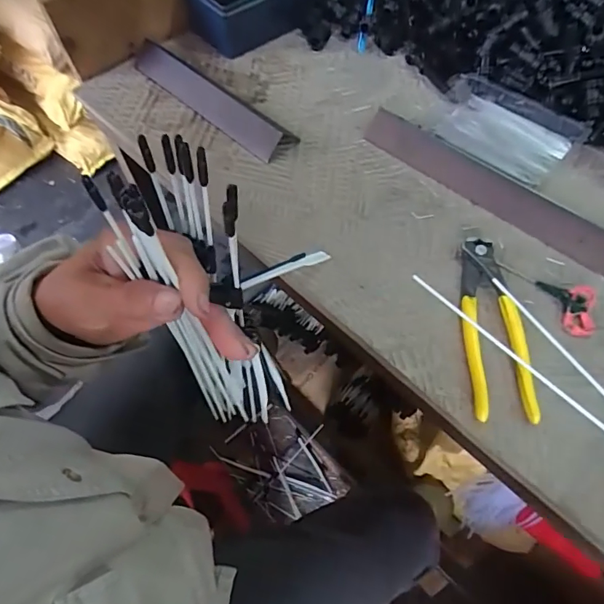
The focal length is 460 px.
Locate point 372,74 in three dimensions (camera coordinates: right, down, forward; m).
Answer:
(0.090, -0.291, 0.590)

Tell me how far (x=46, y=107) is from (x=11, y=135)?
173 mm

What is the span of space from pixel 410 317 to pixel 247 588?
14.47 inches

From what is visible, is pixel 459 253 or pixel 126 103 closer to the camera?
pixel 459 253

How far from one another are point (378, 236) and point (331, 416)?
640 mm

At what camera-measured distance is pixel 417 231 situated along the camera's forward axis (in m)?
0.450

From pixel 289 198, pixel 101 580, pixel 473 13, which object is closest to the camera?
pixel 101 580

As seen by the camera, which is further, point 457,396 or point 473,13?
point 473,13

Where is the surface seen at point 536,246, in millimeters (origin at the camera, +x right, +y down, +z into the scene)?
(223, -53, 438)

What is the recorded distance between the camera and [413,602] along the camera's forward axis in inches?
41.33

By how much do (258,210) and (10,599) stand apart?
14.14 inches

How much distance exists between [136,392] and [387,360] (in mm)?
962

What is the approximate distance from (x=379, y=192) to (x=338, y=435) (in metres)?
0.664

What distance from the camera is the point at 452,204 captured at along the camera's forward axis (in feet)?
1.517

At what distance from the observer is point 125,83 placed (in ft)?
1.901

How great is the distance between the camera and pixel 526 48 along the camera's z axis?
525mm

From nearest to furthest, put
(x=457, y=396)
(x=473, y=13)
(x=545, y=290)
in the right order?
(x=457, y=396), (x=545, y=290), (x=473, y=13)

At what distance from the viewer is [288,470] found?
109.8 centimetres

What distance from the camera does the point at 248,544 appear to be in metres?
0.542

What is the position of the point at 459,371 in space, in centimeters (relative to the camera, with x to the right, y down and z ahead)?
(12.5, 5.5, 36.6)

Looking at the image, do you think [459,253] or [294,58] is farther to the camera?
[294,58]

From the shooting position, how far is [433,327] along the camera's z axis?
0.391 m

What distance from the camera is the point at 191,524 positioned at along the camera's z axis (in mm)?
441
